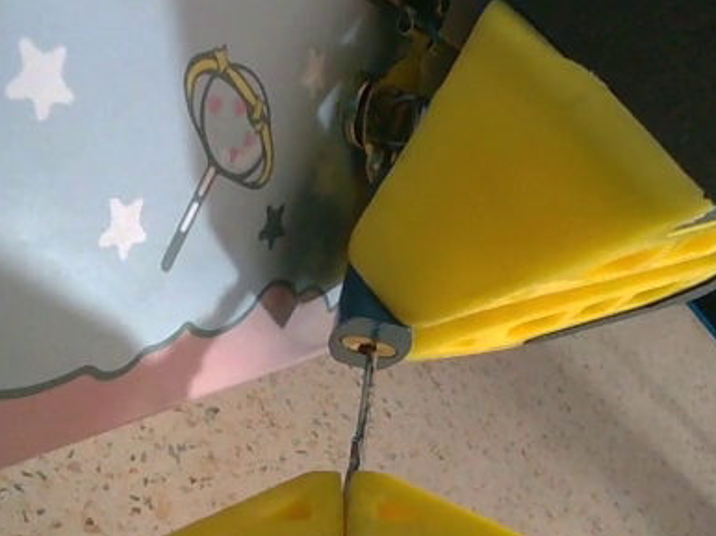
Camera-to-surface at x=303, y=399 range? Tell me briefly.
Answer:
The surface at x=303, y=399 sits 0.247 meters from the camera.
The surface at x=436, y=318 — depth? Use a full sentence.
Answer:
The z-distance from the camera to the surface at x=436, y=318 is 0.096 meters.
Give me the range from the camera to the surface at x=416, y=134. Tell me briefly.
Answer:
The scene depth at the surface at x=416, y=134 is 0.094 meters.
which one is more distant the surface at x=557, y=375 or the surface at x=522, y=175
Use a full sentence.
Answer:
Of the two, the surface at x=557, y=375 and the surface at x=522, y=175, the farther is the surface at x=557, y=375.
